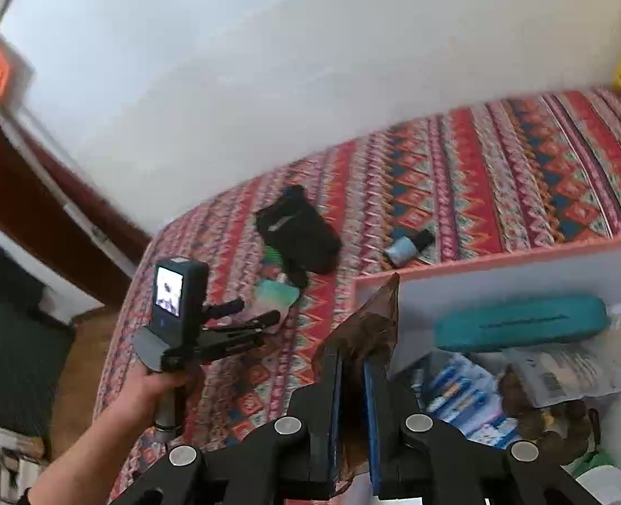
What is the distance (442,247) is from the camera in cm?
38.8

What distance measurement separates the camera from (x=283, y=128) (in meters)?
0.690

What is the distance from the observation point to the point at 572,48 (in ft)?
1.275

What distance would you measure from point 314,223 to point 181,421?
1.076ft

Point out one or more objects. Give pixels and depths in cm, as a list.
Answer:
- pink box (528, 272): 21.9 cm
- small bottle (407, 247): 39.2 cm
- brown packet (366, 322): 12.0 cm
- pouch (277, 295): 49.2 cm
- teal case (521, 325): 23.9 cm

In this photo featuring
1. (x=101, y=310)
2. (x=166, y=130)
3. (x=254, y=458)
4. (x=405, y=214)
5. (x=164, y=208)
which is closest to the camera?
(x=254, y=458)

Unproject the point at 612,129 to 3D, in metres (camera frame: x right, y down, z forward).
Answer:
(0.435, -0.194, 0.330)

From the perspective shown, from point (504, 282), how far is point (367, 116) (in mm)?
496

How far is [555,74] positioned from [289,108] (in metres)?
0.525

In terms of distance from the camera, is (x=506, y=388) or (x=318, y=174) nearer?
(x=506, y=388)

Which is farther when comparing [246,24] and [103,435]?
[246,24]

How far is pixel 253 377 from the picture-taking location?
0.433 m

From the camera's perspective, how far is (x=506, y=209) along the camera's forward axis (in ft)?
1.202

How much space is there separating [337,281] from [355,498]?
28.6 cm

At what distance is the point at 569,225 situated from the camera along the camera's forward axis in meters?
0.307

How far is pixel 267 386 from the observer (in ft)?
1.355

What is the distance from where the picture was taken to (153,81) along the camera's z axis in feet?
2.037

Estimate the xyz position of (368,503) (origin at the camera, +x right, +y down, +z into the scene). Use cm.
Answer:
(3.9, 19.2, 20.9)
